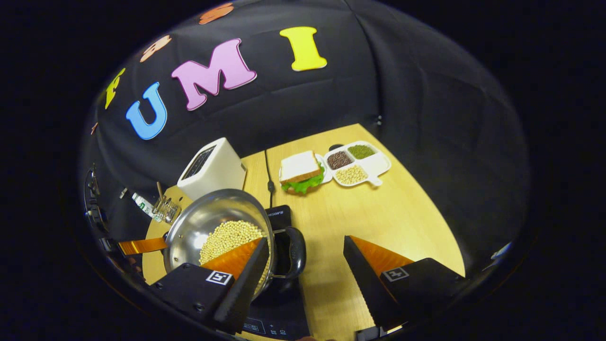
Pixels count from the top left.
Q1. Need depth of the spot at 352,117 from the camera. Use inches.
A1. 29.8 inches.

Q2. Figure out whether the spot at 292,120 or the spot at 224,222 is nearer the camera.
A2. The spot at 224,222.

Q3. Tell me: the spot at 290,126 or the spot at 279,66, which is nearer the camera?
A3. The spot at 279,66.

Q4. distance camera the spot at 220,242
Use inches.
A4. 10.5 inches.

